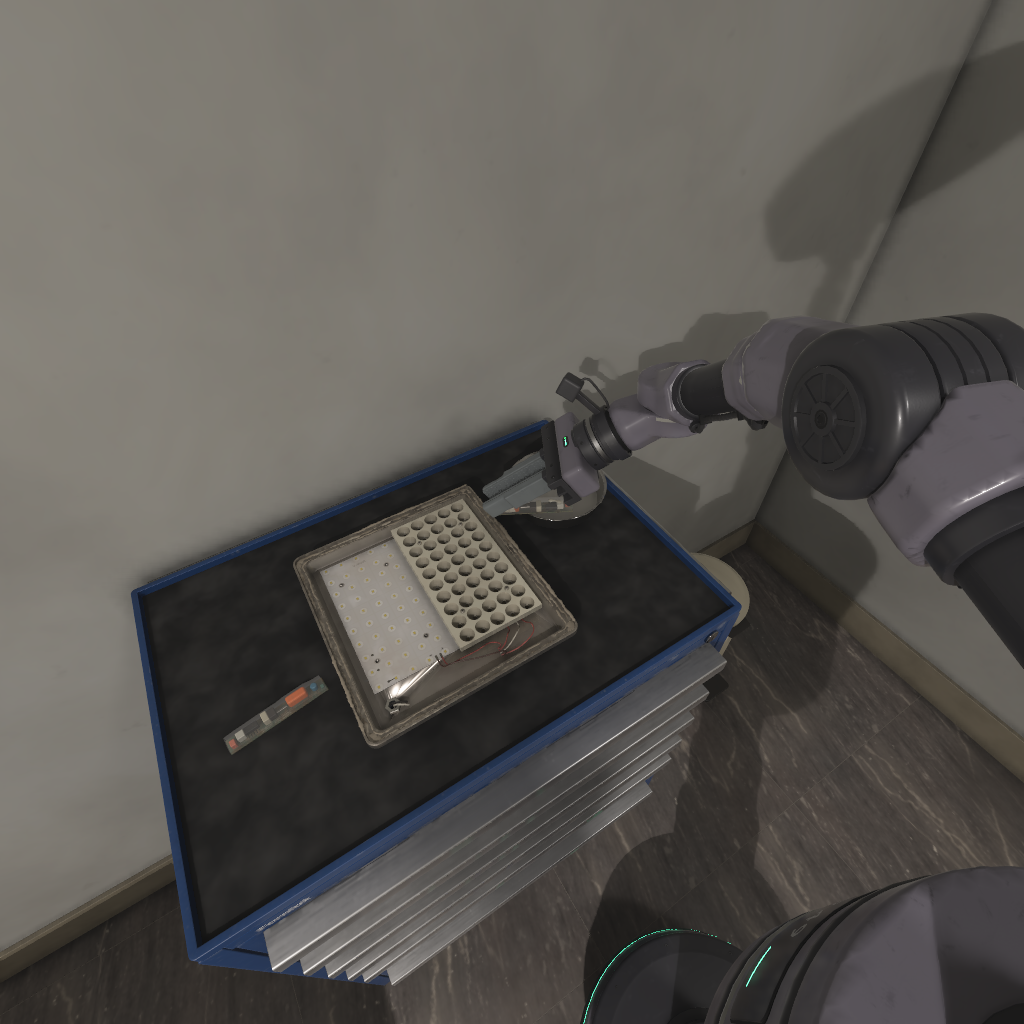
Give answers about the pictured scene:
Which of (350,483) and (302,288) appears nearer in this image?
(302,288)

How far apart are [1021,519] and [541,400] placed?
0.773 metres

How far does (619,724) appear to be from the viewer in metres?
0.647

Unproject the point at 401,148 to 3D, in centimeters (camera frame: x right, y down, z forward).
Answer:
(-12.0, -39.6, 59.5)

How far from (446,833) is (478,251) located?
698mm

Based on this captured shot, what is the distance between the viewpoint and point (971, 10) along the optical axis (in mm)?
913

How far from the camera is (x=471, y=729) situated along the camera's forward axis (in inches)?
24.27

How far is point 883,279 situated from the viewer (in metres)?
1.245

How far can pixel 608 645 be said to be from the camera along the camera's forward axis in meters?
0.681

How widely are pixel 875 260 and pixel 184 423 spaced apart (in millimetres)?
1433

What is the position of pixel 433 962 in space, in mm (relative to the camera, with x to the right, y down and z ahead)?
(-176, 1011, 1225)

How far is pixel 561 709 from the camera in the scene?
629mm

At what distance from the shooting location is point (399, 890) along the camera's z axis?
56.1 cm

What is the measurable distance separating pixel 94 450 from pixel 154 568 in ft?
0.678

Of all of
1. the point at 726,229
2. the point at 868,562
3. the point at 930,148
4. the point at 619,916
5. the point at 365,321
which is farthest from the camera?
the point at 868,562

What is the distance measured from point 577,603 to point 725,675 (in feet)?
3.779

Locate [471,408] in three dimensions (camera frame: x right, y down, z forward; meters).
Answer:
(-0.066, -0.169, 0.889)

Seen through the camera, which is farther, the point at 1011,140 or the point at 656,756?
the point at 1011,140

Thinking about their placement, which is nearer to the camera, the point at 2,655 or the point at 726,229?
the point at 2,655

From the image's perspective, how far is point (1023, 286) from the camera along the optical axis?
103.9 centimetres

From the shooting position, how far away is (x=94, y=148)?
471 mm

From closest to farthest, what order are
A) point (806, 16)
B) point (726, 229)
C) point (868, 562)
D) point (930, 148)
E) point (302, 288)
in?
point (302, 288)
point (806, 16)
point (726, 229)
point (930, 148)
point (868, 562)

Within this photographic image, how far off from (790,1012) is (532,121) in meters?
0.846
